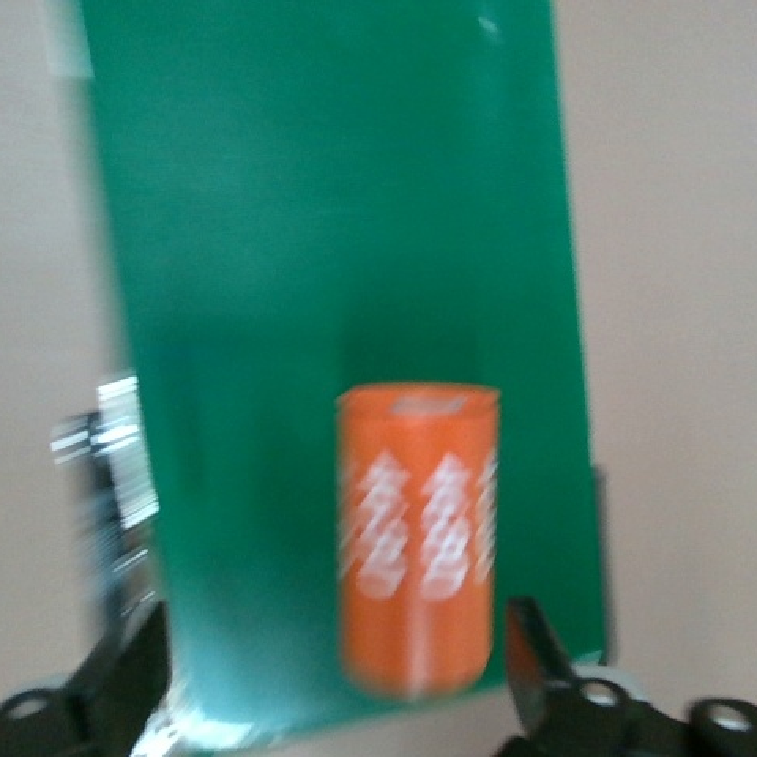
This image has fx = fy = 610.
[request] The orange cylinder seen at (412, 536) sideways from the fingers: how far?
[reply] right 1.9 cm
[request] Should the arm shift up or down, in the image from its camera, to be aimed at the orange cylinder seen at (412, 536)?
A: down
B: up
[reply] B: up
